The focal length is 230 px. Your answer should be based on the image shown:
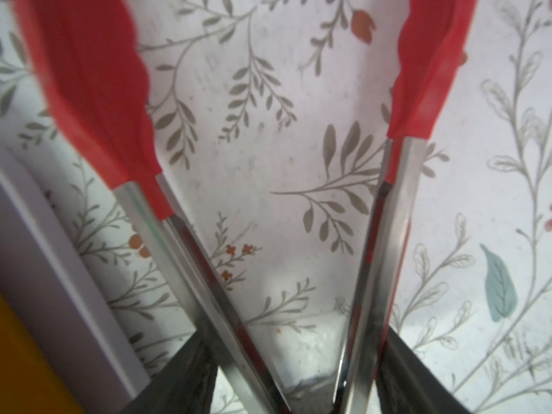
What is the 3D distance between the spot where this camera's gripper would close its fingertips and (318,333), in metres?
0.012

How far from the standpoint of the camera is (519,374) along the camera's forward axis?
99 mm

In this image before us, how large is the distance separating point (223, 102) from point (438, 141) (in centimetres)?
8.2

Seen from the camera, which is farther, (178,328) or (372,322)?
(178,328)

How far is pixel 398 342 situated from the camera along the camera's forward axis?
3.00 inches

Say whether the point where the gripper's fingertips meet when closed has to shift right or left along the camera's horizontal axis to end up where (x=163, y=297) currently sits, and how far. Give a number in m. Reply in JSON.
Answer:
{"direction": "left", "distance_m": 0.053}

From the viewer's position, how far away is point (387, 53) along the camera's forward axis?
0.078 meters

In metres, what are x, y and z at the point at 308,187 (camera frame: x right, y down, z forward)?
(0.013, -0.007, 0.088)

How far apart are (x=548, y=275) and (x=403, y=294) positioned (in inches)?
2.51

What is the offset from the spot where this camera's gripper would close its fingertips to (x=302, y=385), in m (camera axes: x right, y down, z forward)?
(0.005, 0.026, 0.009)

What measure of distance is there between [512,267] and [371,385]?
76 mm

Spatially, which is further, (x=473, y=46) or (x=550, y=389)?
(x=550, y=389)

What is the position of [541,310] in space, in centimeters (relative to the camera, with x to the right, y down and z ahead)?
(11.8, 4.3, 9.3)

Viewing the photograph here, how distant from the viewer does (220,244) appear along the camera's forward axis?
94 millimetres

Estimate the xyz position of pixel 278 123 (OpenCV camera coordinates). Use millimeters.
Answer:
(1, -29, 85)

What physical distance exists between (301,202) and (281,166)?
0.015m

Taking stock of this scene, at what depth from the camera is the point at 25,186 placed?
0.082 metres

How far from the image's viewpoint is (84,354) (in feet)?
0.300

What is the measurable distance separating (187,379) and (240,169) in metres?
0.064

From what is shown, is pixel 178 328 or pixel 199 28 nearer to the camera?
pixel 199 28

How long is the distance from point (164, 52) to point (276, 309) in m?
0.100

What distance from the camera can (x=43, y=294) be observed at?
9.1 centimetres

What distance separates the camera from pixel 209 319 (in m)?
0.079

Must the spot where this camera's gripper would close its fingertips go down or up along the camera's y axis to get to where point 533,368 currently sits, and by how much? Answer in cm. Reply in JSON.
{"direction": "down", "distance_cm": 2.2}

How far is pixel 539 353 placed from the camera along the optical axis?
0.317 ft
